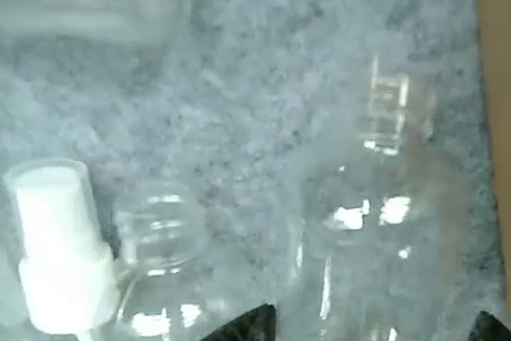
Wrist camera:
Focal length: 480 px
nearest to cam (the white cap at pixel (66, 268)|the bottle at pixel (362, 310))	white cap
length estimate for the white cap at pixel (66, 268) (cm)	4.4
